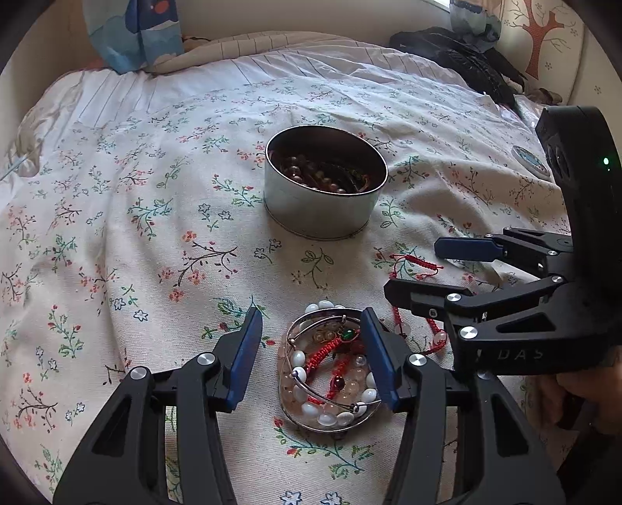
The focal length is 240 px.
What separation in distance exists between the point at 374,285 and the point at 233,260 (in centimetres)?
9.9

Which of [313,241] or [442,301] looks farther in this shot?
[313,241]

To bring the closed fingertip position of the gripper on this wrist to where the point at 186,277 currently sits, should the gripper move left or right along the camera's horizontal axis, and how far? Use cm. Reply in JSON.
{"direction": "left", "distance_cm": 8.0}

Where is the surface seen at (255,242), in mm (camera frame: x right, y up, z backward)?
(-39, 7, -171)

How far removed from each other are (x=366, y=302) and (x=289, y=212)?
3.34 inches

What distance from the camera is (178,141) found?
24.1 cm

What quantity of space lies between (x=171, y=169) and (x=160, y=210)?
59mm

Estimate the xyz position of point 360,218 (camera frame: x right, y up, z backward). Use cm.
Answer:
(4.0, 2.6, -18.2)

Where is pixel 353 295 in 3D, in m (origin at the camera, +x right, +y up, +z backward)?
(0.029, -0.028, -0.156)

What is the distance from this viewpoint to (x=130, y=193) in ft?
0.60

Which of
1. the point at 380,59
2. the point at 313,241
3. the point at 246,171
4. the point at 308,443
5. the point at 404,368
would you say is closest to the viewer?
the point at 404,368

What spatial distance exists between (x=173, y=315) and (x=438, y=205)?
0.777ft

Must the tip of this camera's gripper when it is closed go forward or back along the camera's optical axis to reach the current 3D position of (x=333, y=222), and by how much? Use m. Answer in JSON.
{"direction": "forward", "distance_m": 0.044}

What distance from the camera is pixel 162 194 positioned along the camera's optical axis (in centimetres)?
18.8

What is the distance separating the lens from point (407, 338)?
134 mm

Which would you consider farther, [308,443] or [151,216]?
[151,216]

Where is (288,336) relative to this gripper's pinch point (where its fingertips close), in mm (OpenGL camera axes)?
(-12, -13, -1)

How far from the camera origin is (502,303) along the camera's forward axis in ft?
0.26

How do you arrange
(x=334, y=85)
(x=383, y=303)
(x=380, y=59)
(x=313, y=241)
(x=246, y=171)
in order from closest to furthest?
(x=383, y=303) → (x=313, y=241) → (x=246, y=171) → (x=334, y=85) → (x=380, y=59)

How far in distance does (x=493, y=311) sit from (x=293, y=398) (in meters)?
0.11

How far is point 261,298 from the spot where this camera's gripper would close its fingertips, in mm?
34

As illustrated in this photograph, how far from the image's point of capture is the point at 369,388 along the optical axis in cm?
11.8

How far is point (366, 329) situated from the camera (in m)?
0.10

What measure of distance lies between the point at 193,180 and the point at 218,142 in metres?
0.07

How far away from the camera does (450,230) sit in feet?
0.62

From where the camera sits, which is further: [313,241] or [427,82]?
[427,82]

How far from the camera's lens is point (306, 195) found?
0.511 feet
